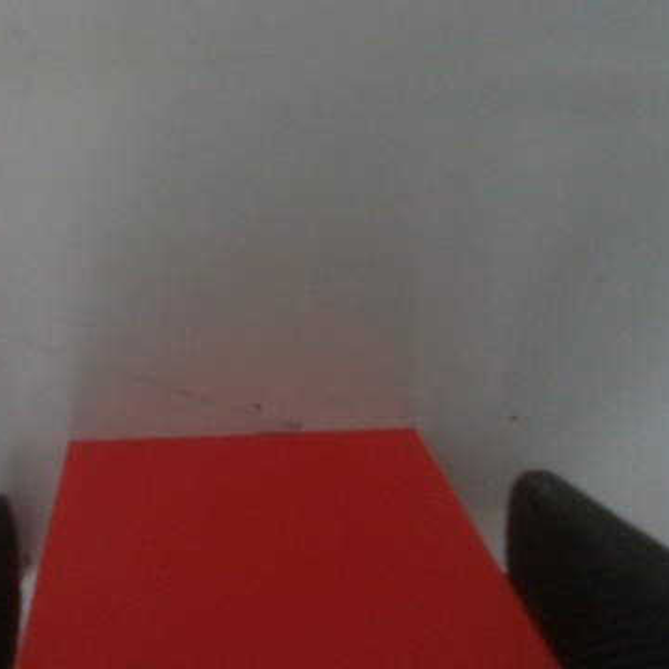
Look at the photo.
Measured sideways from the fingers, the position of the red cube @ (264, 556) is 0.3 cm to the left.
